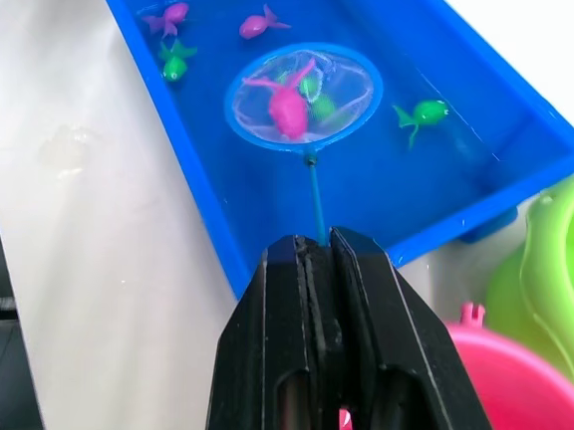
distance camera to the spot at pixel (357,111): 18.4 cm.
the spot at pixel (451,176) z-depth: 25.0 cm.
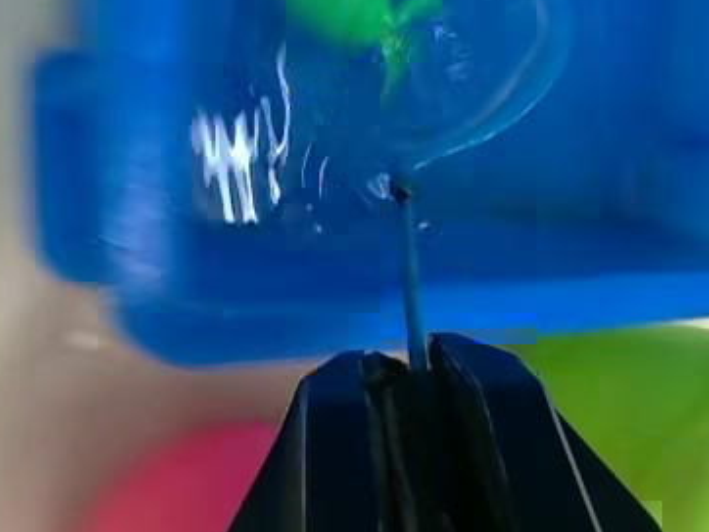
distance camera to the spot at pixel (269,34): 17.6 cm.
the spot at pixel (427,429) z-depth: 7.2 cm.
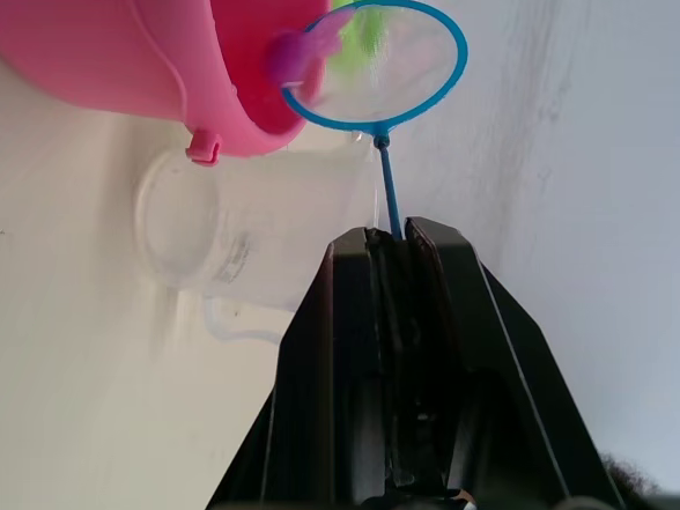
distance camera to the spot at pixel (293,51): 15.5 cm.
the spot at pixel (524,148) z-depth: 67.0 cm.
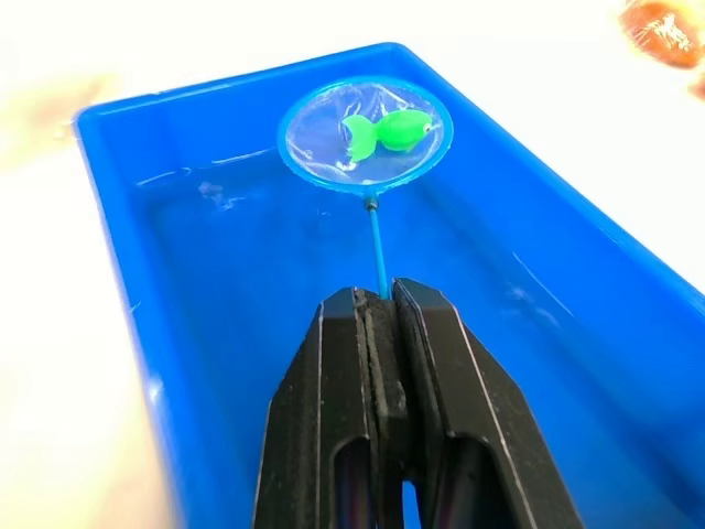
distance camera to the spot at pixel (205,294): 20.5 cm.
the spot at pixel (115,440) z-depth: 17.0 cm.
